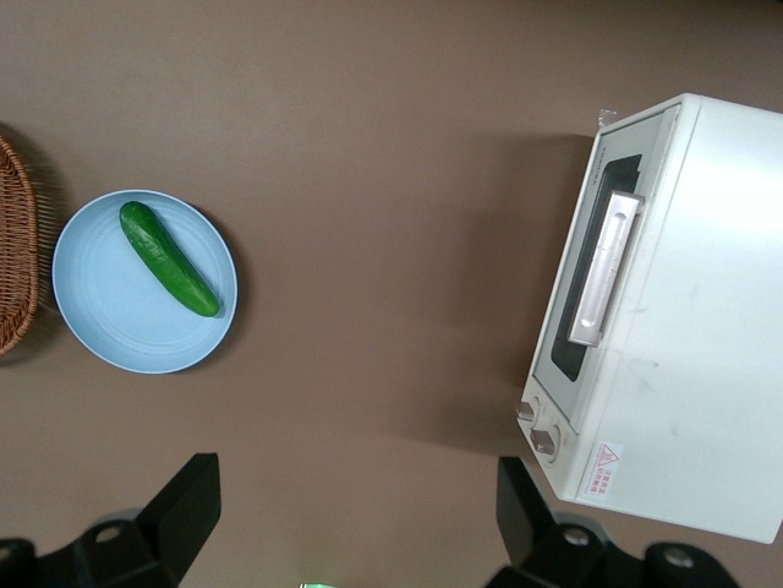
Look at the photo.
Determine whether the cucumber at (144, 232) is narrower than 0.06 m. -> yes
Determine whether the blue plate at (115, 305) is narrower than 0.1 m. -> no
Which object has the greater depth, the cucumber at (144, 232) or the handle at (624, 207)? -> The cucumber is deeper.
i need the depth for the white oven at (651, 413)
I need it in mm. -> I'd say 402 mm.
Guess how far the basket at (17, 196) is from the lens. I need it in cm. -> It's about 57 cm away.
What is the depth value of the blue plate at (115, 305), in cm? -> Maybe 59 cm.
